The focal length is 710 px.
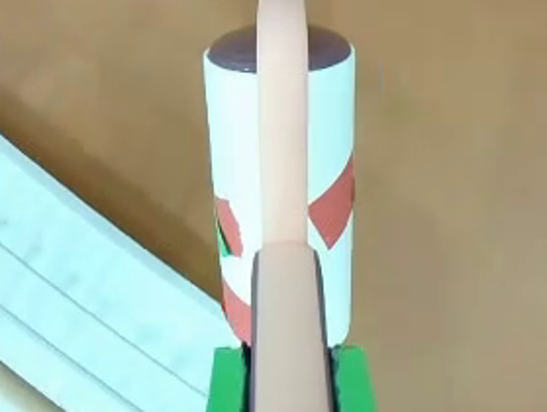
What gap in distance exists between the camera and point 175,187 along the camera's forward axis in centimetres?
41.0

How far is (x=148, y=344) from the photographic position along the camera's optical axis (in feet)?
1.528

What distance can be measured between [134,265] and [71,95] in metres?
0.112

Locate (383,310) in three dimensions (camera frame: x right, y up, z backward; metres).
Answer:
(0.064, -0.062, -0.411)

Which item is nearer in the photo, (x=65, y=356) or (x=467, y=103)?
(x=467, y=103)

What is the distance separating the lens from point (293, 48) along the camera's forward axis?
0.565 ft

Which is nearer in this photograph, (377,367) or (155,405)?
(377,367)

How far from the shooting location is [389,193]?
378mm

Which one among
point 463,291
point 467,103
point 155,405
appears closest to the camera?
point 467,103

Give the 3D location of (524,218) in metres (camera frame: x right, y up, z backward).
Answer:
(0.134, -0.007, -0.365)

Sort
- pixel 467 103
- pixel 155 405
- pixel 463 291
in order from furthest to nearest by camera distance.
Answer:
pixel 155 405 → pixel 463 291 → pixel 467 103

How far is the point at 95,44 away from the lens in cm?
38.3

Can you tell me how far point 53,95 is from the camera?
0.404 meters

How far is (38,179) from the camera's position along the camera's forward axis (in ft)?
1.372

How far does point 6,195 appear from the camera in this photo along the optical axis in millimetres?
441

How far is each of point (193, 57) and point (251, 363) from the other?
261 mm

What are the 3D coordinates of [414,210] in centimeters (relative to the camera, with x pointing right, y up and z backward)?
(7.6, -0.3, -37.9)

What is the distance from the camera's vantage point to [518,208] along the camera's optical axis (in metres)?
0.363

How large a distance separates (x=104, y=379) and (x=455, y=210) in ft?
0.915

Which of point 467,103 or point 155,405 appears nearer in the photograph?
point 467,103

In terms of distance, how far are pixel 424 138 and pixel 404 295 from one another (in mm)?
97

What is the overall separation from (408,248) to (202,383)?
174mm

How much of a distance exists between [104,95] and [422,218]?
191 mm
